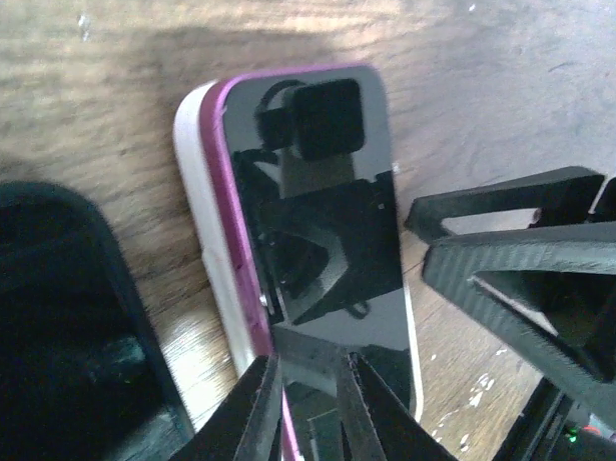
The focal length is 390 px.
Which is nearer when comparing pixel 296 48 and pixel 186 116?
pixel 186 116

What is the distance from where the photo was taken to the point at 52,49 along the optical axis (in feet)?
0.270

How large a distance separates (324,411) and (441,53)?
0.164 metres

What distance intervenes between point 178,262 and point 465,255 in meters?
0.086

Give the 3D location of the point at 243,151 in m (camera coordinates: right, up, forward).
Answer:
(-0.015, 0.019, 0.093)

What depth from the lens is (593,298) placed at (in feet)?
0.461

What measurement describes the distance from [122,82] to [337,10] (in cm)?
8.2

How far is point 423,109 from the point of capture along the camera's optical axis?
0.177 m

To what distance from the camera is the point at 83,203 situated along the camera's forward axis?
0.080 meters

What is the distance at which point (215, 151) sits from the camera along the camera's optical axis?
0.292 feet

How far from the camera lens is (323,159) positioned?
11.0cm

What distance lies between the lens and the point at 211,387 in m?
0.115

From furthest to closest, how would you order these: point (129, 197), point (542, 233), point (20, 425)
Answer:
point (542, 233) > point (129, 197) > point (20, 425)

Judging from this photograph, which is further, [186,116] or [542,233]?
[542,233]

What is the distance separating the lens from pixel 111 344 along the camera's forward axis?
8.4 centimetres

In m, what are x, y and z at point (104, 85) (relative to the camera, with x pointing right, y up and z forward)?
(-0.047, 0.033, 0.090)

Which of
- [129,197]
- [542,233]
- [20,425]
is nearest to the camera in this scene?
[20,425]

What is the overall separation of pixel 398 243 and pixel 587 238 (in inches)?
2.16

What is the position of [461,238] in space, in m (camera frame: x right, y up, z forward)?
(0.051, -0.003, 0.129)

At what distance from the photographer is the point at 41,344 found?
2.98 inches

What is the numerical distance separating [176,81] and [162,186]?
0.027 m

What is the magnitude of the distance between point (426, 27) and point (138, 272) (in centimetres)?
15.8

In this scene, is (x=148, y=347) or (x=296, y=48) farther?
(x=296, y=48)
